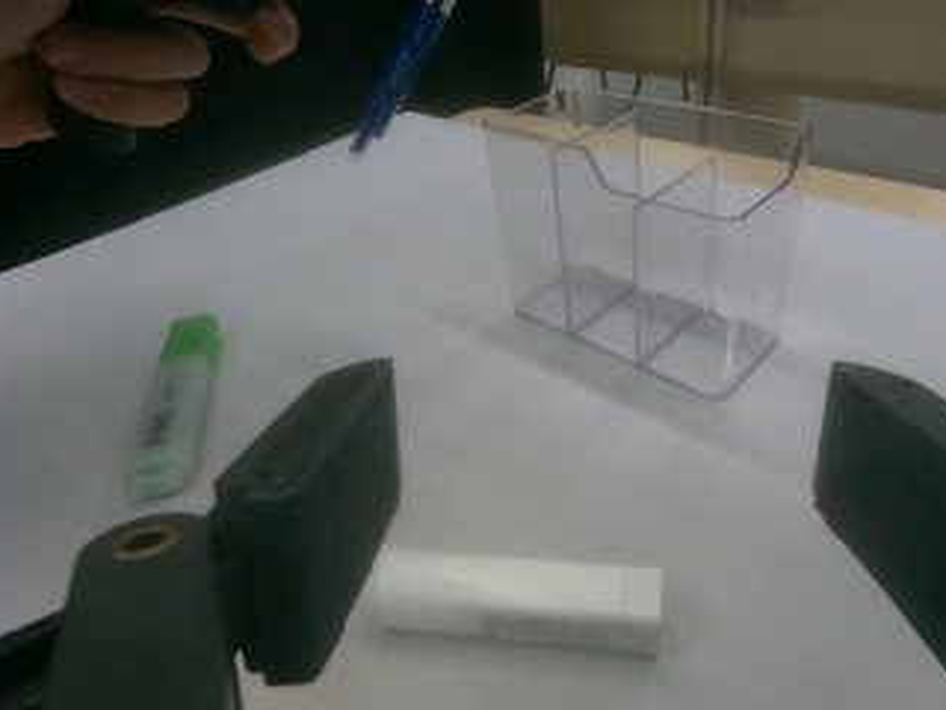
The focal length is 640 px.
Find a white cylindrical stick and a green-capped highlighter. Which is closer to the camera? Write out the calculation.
White cylindrical stick: pixel (515, 602), depth ≈ 18.8 cm
Green-capped highlighter: pixel (175, 403), depth ≈ 28.5 cm
Depths: 18.8 < 28.5
Closer: white cylindrical stick
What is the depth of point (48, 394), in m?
0.32
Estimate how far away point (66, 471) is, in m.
0.28
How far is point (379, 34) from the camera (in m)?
1.02
